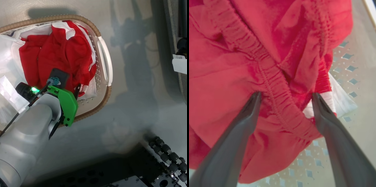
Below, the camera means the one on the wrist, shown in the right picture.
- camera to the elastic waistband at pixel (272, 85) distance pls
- around 9.2cm
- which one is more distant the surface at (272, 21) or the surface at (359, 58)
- the surface at (359, 58)
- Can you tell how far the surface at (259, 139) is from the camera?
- around 10.5cm
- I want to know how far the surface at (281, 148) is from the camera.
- around 10.6cm
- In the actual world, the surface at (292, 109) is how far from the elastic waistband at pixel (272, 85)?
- around 2.3cm
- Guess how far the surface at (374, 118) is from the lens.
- around 11.0cm
